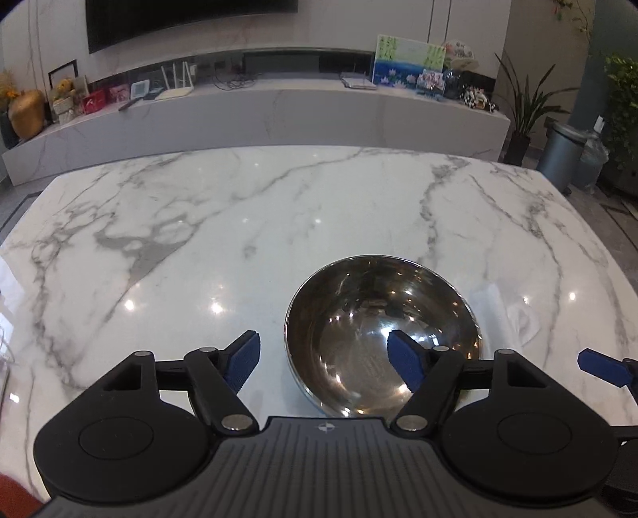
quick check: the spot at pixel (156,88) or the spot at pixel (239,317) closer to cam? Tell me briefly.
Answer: The spot at pixel (239,317).
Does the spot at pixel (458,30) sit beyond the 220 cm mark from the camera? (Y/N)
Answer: N.
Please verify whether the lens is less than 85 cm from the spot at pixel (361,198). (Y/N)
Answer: Y.
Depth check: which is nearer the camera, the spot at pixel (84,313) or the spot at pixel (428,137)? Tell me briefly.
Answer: The spot at pixel (84,313), by the look of it.
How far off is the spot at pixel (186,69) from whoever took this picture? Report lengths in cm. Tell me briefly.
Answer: It's about 120.7 cm away.
